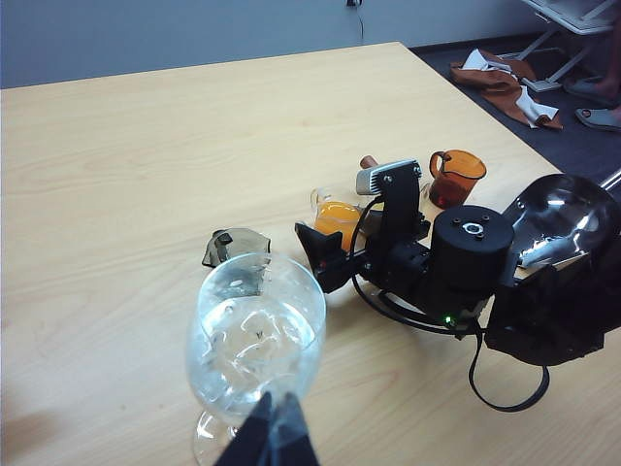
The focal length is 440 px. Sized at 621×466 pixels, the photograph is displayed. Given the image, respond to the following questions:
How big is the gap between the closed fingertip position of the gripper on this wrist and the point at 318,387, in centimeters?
32.6

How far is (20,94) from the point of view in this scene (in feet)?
1.98

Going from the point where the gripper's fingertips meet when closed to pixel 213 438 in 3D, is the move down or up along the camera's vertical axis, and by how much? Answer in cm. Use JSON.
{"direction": "down", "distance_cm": 12.7}

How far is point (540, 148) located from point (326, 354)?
2.29 meters

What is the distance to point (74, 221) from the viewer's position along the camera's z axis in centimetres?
47.9

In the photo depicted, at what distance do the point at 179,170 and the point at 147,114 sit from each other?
12.6 centimetres

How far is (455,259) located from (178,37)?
73.07 inches

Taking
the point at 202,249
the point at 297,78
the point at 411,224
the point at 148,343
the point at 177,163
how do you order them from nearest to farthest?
the point at 148,343, the point at 411,224, the point at 202,249, the point at 177,163, the point at 297,78

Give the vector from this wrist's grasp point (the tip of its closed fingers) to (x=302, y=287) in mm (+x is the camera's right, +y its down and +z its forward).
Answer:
(0, -7, 157)

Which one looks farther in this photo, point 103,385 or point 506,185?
point 506,185

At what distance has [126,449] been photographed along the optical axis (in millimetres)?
345

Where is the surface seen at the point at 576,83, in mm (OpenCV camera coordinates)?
(1651, -968, 2832)

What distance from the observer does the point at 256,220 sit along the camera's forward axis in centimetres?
52.7

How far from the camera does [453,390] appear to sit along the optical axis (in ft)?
1.40

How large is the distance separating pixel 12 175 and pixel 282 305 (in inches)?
16.95

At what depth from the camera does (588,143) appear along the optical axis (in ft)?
7.99

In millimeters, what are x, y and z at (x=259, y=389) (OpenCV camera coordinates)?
(-30, 78, 223)

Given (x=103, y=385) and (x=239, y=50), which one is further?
(x=239, y=50)

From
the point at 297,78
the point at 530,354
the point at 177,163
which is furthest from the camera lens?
the point at 297,78

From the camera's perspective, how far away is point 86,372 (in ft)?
1.24

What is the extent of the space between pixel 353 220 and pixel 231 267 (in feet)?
0.87

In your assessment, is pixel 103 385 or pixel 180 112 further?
pixel 180 112

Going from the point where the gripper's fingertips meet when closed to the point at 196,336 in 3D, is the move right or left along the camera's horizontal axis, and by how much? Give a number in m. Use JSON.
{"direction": "left", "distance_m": 0.054}

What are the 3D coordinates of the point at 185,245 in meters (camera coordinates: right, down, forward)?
(-0.146, 0.012, 0.486)

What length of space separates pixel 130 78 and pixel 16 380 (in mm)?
474

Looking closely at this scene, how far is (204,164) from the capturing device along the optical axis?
0.58 metres

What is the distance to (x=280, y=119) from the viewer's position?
67.3 cm
